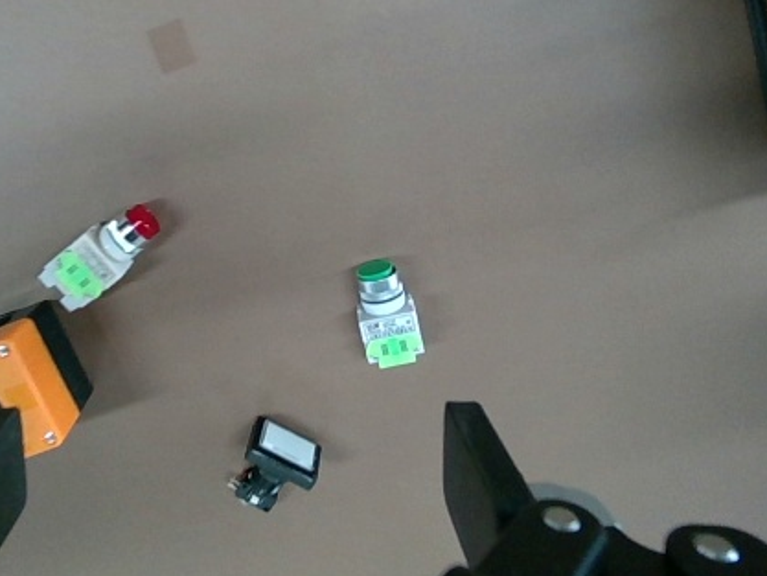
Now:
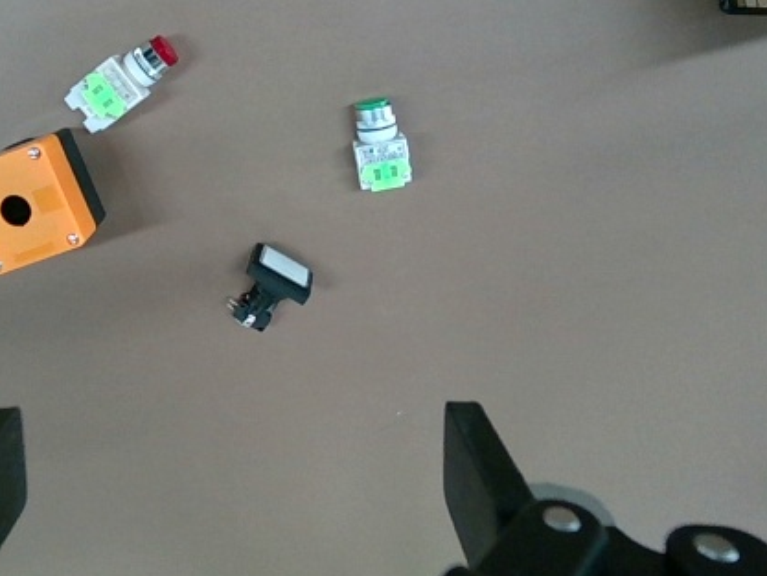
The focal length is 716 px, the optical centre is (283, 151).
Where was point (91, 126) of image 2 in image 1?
[68, 304]
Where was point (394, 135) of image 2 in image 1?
[402, 306]
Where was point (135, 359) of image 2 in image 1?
[132, 539]
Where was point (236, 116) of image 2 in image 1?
[227, 283]
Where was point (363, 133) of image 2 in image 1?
[367, 305]
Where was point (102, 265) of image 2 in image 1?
[90, 445]
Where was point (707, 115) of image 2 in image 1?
[764, 262]
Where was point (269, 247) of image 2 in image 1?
[271, 422]
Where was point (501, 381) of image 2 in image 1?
hidden
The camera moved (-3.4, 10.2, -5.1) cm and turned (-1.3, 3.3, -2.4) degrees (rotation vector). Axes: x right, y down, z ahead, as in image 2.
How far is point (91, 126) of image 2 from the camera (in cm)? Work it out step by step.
In image 1: (68, 304)
Lens distortion: small
Corrected for the turn = (68, 304) rotated by (1.3, -3.3, 2.4) degrees = (17, 280)
Shift in y = 280 - 126 = 154 px
Pixels from centre = 280 - 151 = 129 px
Depth = (focal length * move down - pixels from centre * move ahead) / shift = (716 * 10.2 - 129 * (-5.1)) / 154 = (7303.2 - (-657.9)) / 154 = 7961.1 / 154 = 51.7 cm
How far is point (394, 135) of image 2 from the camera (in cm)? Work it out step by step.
In image 1: (402, 306)
Lens distortion: small
Corrected for the turn = (402, 306) rotated by (1.3, -3.3, 2.4) degrees = (353, 292)
Shift in y = 292 - 135 = 157 px
Pixels from centre = 292 - 151 = 141 px
Depth = (focal length * move down - pixels from centre * move ahead) / shift = (716 * 10.2 - 141 * (-5.1)) / 157 = (7303.2 - (-719.1)) / 157 = 8022.3 / 157 = 51.1 cm
